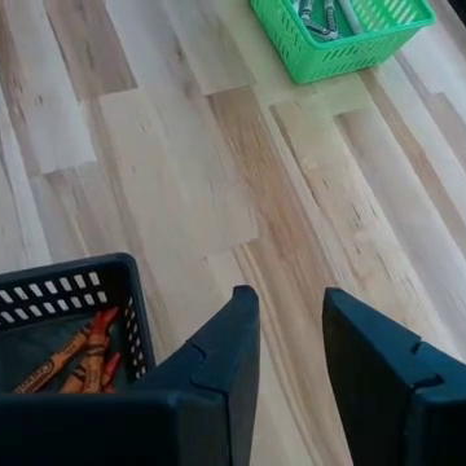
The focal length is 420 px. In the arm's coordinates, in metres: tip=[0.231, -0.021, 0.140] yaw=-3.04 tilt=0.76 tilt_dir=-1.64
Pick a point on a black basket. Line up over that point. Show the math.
Black basket: at (5, 338)
Going straight down, the gripper lands at: (233, 361)
Gap right in the picture ≈ -0.126 m
Gap up in the picture ≈ 0.008 m
Picture right, in the arm's axes = (cos(yaw), sin(yaw)) = (cos(-3.04), sin(-3.04)) = (-0.995, -0.101)
Picture up, in the arm's axes = (-sin(yaw), cos(yaw)) = (0.101, -0.995)
Move = gap right × picture right + gap up × picture up = -0.126 × (-0.995, -0.101) + 0.008 × (0.101, -0.995) = (0.126, 0.005) m
Target = tip + move = (0.231, -0.021) + (0.126, 0.005) = (0.357, -0.016) m
Length of the move = √(0.126² + 0.005²) = 0.126 m
Lined up before the move (within 0.02 m)? 0.126 ≥ 0.02, so no
